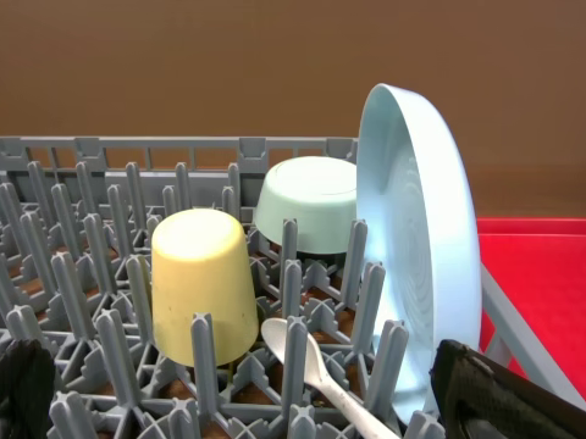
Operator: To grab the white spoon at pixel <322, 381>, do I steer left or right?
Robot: Right.
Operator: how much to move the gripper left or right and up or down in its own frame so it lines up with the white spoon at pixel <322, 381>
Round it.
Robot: 2 in right; 5 in down.
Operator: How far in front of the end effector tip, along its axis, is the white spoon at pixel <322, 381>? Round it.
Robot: 4 in.
